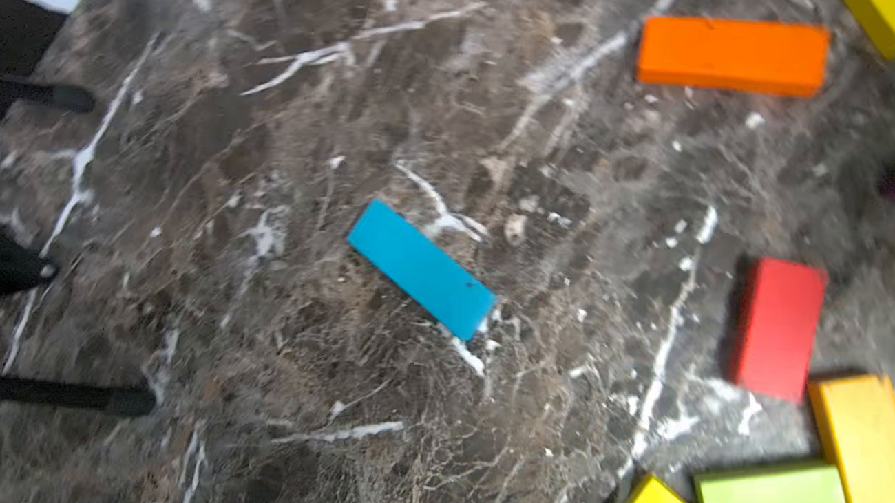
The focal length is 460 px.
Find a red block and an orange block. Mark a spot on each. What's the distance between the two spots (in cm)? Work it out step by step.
Red block: at (785, 296), depth ≈ 22.0 cm
Orange block: at (754, 56), depth ≈ 23.6 cm
Offset in the image plane ≈ 11.5 cm
Depth offset = 23.6 − 22.0 = 1.6 cm
Total distance = √(offset in the image plane² + depth offset²) = √(11.5² + 1.6²) = 11.6 cm
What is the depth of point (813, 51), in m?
0.23
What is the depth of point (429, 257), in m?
0.26
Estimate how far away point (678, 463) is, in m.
0.23
